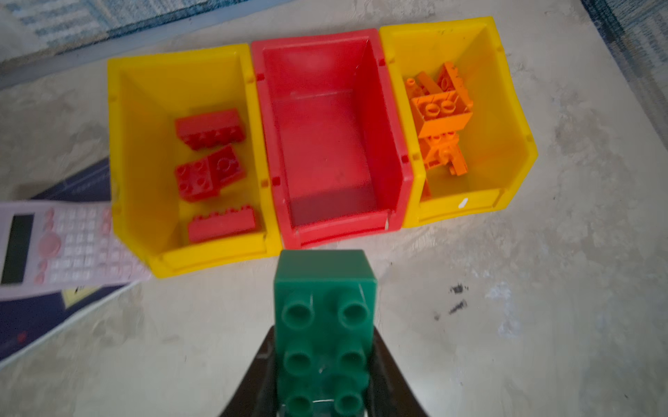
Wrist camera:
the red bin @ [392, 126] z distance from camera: 20.5 centimetres
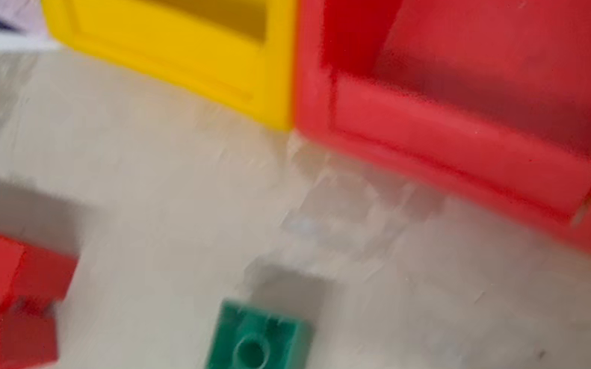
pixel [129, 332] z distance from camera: 22.3 centimetres
